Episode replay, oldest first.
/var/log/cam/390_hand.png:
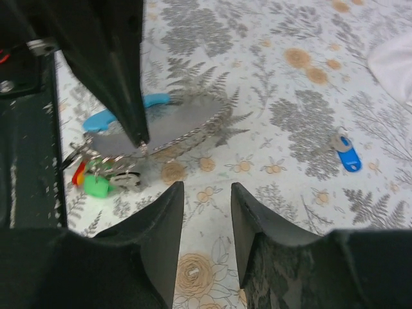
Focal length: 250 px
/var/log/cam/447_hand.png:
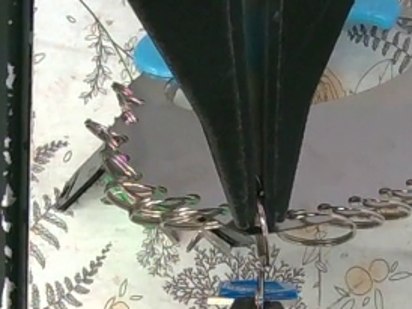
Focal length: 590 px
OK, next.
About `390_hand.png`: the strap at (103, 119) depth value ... 244 mm
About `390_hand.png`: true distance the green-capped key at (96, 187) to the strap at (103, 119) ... 65 mm
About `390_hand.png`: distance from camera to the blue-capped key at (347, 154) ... 301 mm
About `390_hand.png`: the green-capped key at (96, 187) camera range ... 244 mm
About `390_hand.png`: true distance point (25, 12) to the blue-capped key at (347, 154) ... 323 mm
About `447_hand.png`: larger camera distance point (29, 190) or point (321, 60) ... point (29, 190)
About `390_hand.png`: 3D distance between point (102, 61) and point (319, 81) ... 306 mm
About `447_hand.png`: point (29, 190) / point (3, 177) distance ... 12 mm
